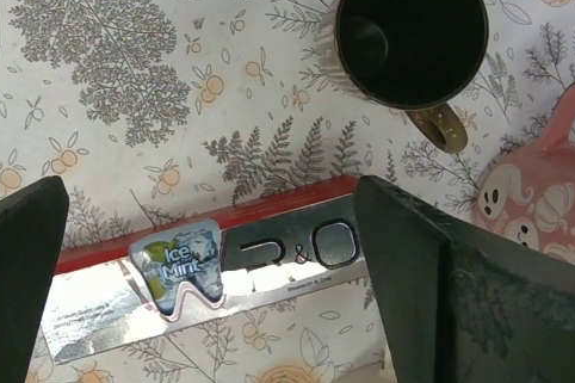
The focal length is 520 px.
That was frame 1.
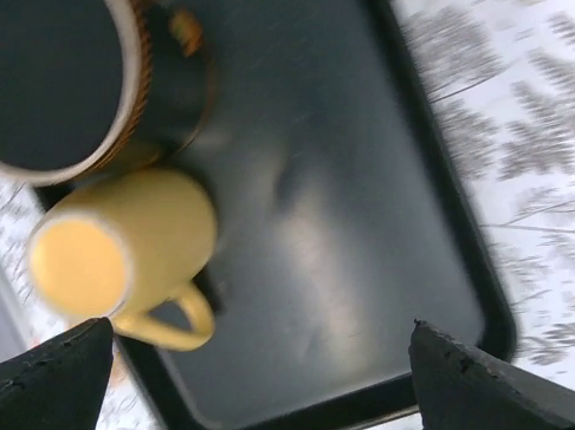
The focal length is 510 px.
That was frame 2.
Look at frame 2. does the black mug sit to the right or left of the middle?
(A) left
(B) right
A
